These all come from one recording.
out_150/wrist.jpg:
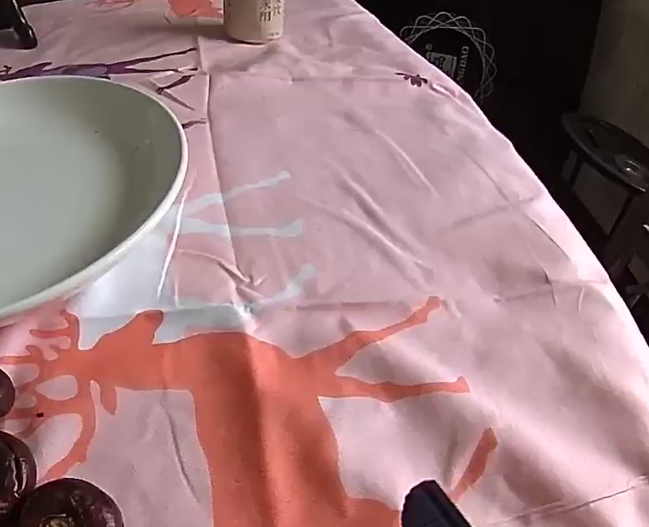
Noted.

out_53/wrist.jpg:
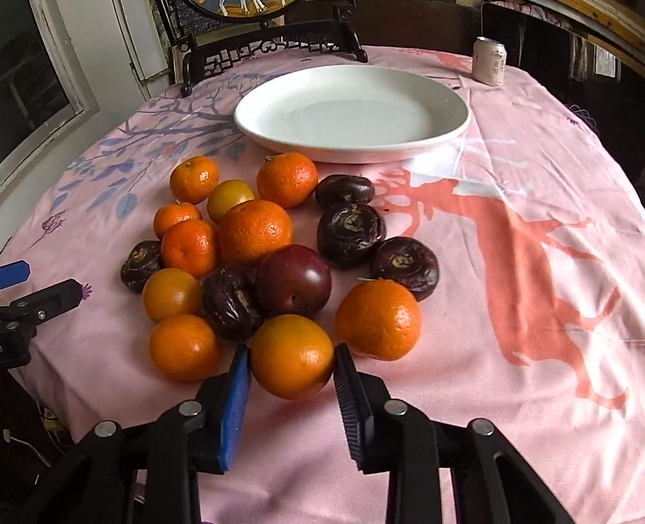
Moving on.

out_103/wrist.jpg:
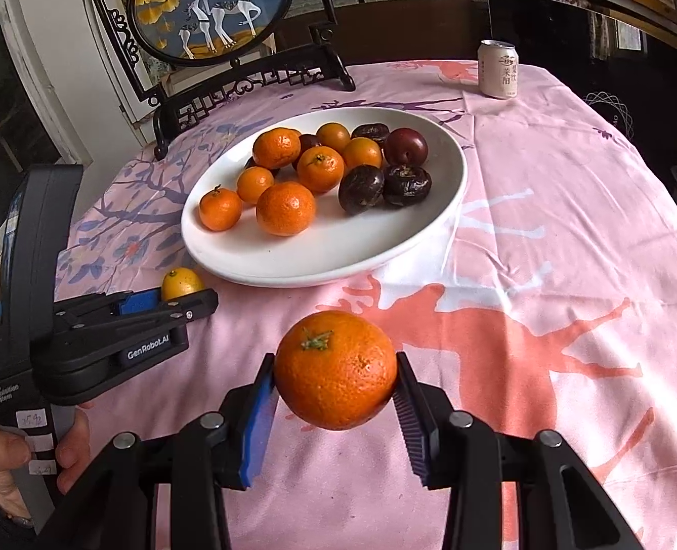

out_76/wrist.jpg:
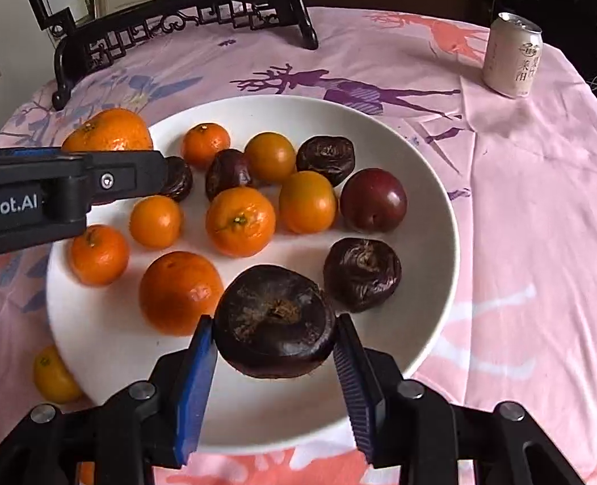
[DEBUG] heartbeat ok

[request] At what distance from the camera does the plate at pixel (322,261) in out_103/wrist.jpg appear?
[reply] Looks like 223 millimetres.
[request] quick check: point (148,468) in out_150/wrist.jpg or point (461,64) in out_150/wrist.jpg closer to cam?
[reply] Point (148,468) in out_150/wrist.jpg, by the look of it.
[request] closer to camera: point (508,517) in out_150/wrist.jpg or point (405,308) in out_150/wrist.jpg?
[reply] Closer: point (508,517) in out_150/wrist.jpg
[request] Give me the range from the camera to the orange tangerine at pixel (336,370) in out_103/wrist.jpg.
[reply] Estimated at 94 millimetres.
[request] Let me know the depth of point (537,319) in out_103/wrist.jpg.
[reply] It's 162 millimetres away.
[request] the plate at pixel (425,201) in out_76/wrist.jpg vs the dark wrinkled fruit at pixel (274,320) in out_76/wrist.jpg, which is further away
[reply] I think the plate.
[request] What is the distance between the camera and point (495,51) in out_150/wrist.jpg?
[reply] It's roughly 1275 millimetres from the lens.
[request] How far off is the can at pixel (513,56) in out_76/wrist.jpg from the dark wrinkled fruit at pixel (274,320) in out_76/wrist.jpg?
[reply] Around 369 millimetres, point to point.
